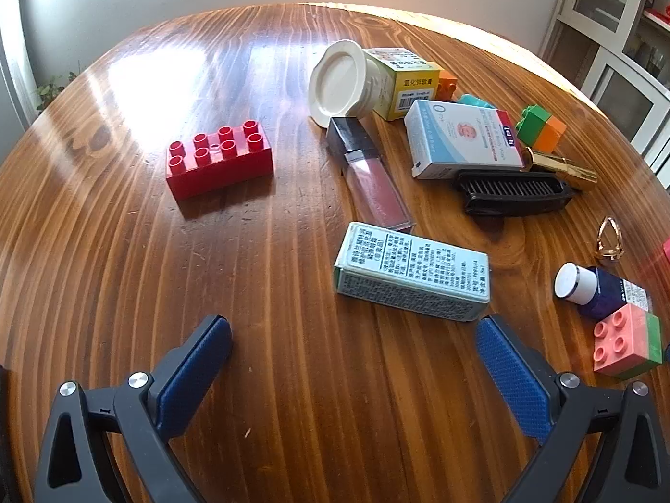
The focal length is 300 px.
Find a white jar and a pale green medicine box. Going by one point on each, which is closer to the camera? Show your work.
White jar: at (337, 78), depth ≈ 19.1 cm
Pale green medicine box: at (413, 278), depth ≈ 11.3 cm
Compare the depths: 11.3 < 19.1
Closer: pale green medicine box
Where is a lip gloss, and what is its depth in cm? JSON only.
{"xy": [371, 179], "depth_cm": 14.9}
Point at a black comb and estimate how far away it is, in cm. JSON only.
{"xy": [515, 194], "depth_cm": 16.8}
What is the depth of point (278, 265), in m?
0.14
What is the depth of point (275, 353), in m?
0.11
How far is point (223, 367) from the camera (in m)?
0.10
